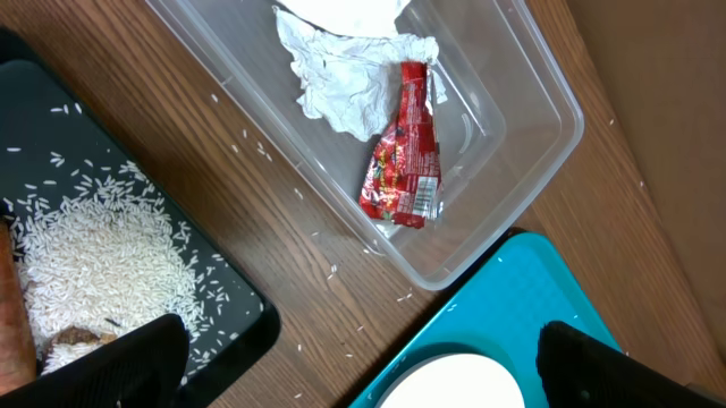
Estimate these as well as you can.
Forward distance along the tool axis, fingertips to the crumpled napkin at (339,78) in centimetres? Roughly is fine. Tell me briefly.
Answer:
Close to 24 cm.
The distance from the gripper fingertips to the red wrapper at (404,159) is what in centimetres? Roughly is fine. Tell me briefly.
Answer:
The red wrapper at (404,159) is 23 cm away.
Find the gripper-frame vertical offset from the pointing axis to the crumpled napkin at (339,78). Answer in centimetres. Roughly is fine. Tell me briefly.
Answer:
Move 3 cm up.
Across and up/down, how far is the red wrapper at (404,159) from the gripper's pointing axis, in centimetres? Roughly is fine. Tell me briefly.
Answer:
Shift 3 cm right and 3 cm down.
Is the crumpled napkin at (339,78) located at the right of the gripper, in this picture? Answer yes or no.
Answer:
No.
